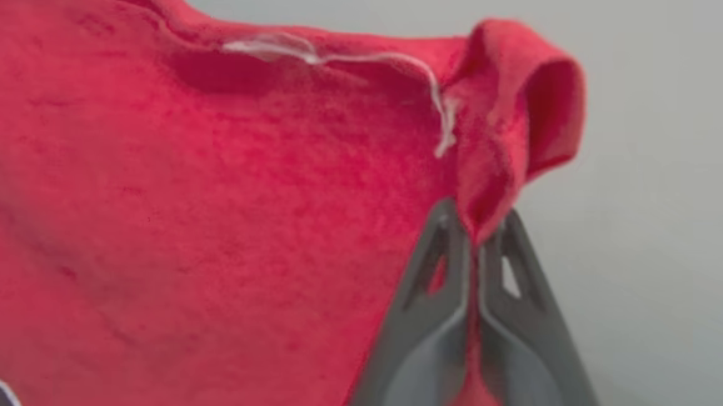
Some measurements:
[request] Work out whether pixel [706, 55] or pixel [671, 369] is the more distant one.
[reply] pixel [671, 369]
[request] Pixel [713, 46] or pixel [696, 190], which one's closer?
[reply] pixel [713, 46]
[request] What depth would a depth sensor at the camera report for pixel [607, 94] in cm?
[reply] 48.1 cm
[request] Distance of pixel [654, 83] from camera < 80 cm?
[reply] yes
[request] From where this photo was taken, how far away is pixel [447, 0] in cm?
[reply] 52.5 cm
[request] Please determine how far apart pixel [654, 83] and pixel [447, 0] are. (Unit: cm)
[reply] 19.0 cm
